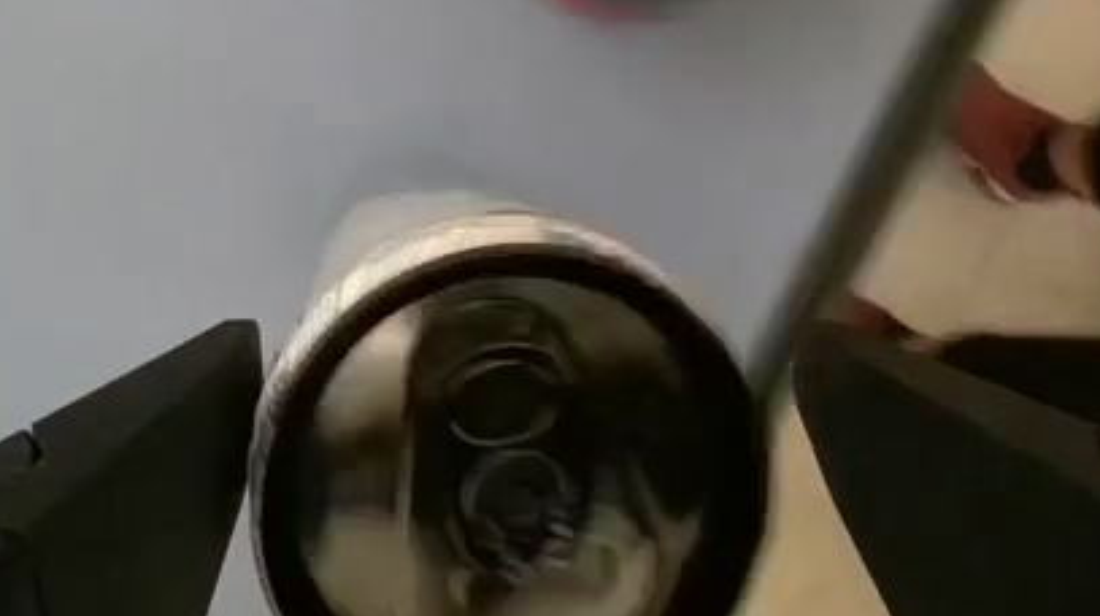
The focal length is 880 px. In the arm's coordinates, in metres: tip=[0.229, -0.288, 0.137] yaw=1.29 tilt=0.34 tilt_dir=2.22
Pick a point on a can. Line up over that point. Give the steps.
Can: pixel (512, 457)
Spot straight below the gripper: (532, 359)
Error right in the picture ≈ -0.008 m
Error up in the picture ≈ -0.006 m
Picture right, in the arm's axes = (cos(yaw), sin(yaw)) = (cos(1.29), sin(1.29)) = (0.277, 0.961)
Picture up, in the arm's axes = (-sin(yaw), cos(yaw)) = (-0.961, 0.277)
Move = error right * picture right + error up * picture up = -0.008 * (0.277, 0.961) + (-0.006) * (-0.961, 0.277) = (0.004, -0.009) m
Goal = tip + move = (0.229, -0.288) + (0.004, -0.009) = (0.233, -0.297) m
Distance to move = sqrt(0.004^2 + (-0.009)^2) = 0.010 m
Already lined up (within 0.02 m)? 0.010 < 0.02, so yes
